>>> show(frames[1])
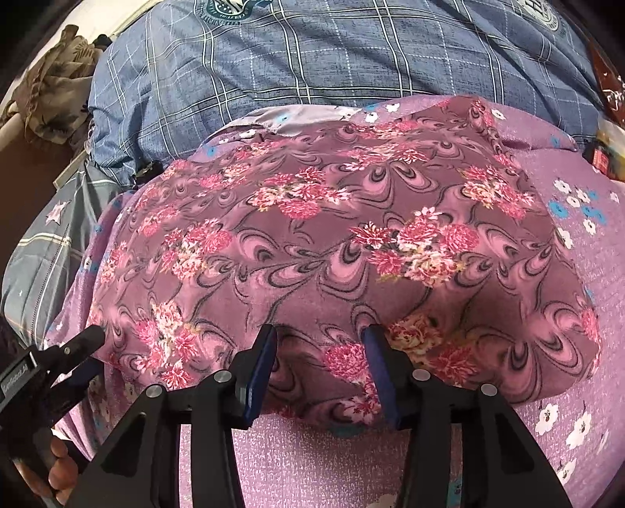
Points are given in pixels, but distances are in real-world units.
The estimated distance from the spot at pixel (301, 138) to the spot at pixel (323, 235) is 6.5 inches.
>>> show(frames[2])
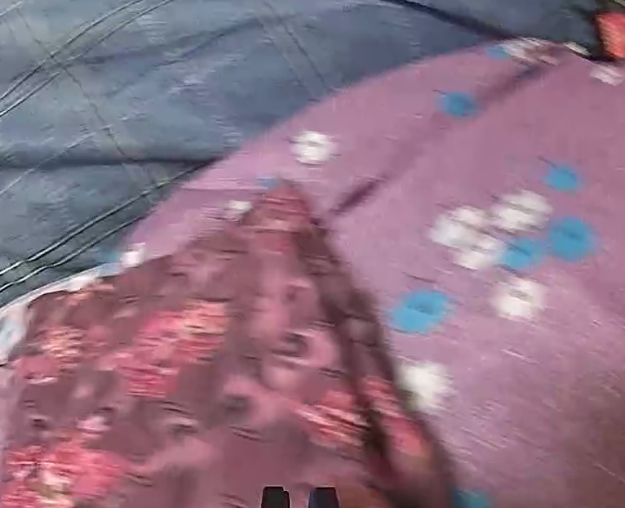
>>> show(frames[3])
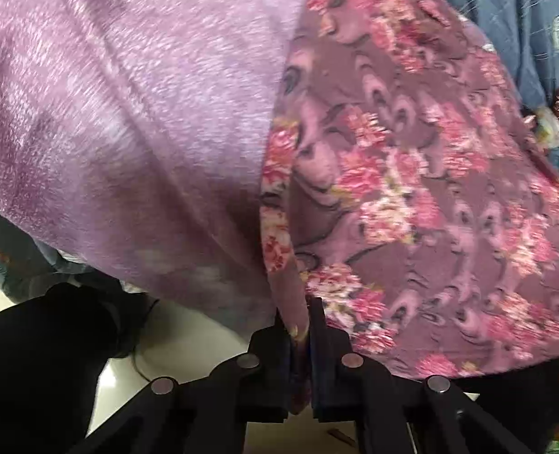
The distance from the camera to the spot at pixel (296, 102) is 3.7 inches.
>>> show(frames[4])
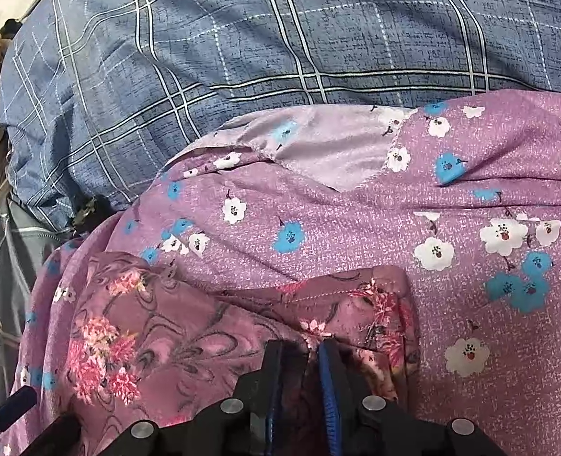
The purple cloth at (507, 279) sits 4.3 inches from the camera.
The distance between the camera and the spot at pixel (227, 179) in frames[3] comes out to 3.5 inches.
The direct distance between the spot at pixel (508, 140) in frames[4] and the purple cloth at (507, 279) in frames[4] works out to 4.0 inches.
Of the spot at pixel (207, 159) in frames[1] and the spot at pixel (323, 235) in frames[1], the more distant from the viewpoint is the spot at pixel (207, 159) in frames[1].
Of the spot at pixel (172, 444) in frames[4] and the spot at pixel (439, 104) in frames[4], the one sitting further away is the spot at pixel (439, 104) in frames[4].
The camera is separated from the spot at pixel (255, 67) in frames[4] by 9.5 inches.
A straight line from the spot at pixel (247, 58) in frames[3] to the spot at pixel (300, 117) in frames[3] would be 1.2 inches long.
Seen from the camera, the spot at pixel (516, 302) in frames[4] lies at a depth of 3.9 inches.
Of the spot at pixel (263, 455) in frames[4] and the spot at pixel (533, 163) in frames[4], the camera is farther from the spot at pixel (533, 163) in frames[4].
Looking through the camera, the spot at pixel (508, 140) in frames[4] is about 5.8 inches away.
